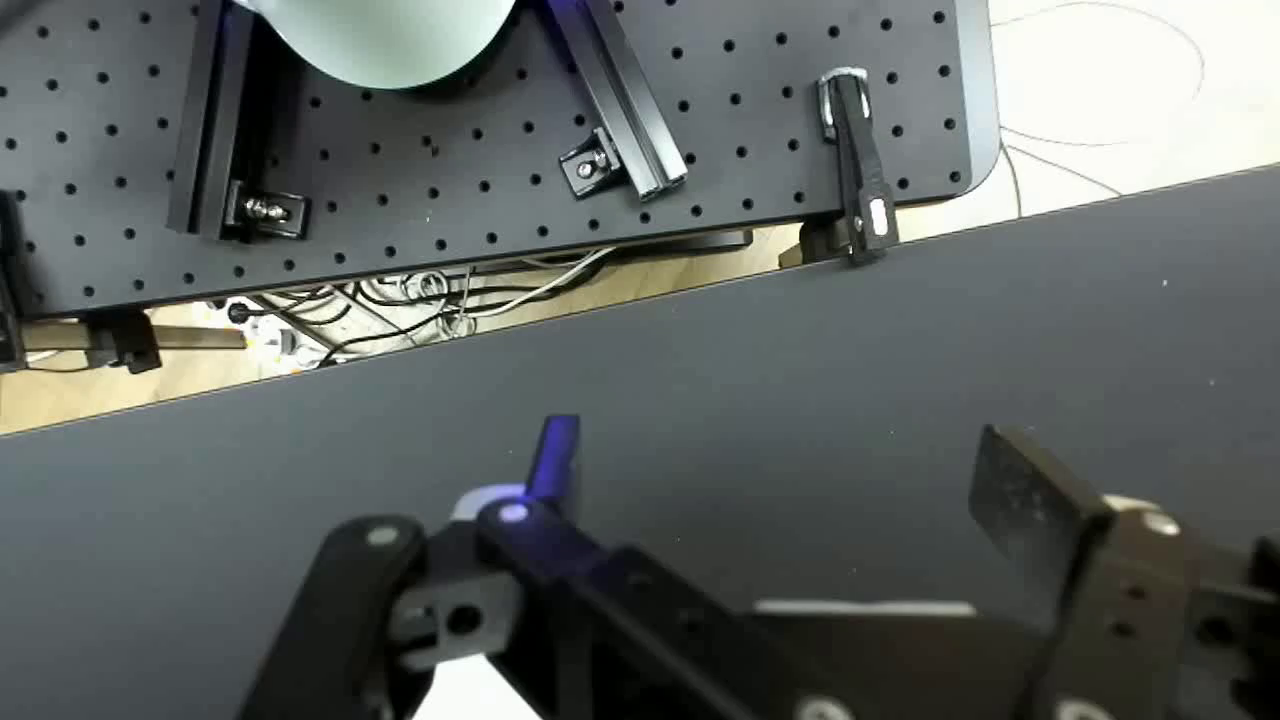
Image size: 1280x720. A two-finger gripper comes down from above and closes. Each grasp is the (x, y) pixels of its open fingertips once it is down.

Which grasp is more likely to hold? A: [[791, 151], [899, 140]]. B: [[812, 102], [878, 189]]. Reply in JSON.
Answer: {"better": "A", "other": "too_narrow"}

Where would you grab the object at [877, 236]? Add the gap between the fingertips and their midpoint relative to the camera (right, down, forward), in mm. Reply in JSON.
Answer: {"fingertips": [[815, 173], [886, 160]], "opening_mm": 41, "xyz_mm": [120, -114, 425]}

